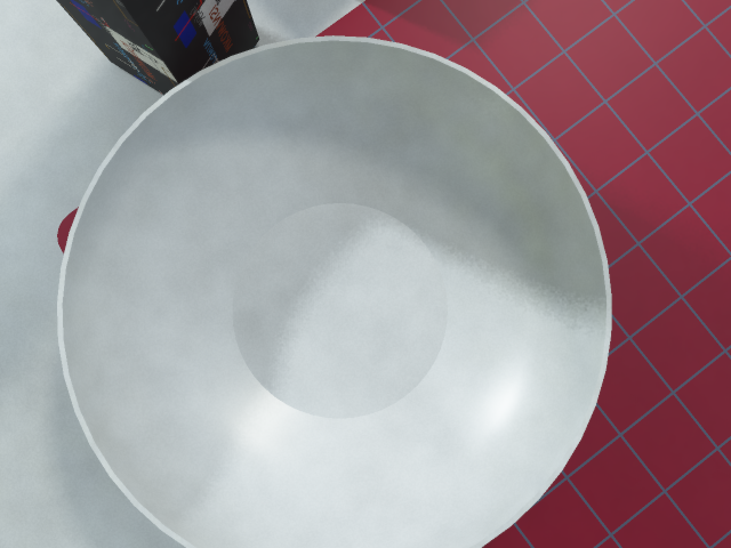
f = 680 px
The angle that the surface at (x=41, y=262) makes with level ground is 0°.
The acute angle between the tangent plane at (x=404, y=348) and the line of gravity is 90°.
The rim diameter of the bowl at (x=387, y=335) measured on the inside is 18.6 cm.
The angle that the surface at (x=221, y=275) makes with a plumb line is 66°.
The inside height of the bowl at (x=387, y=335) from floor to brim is 5.1 cm.
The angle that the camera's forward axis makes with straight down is 6°.
